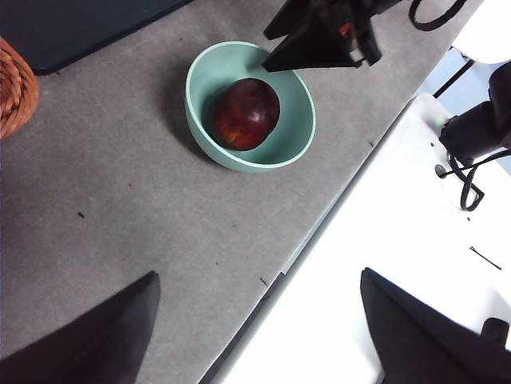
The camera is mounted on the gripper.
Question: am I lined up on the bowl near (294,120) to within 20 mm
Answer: no

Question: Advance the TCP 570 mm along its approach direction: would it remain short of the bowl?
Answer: no

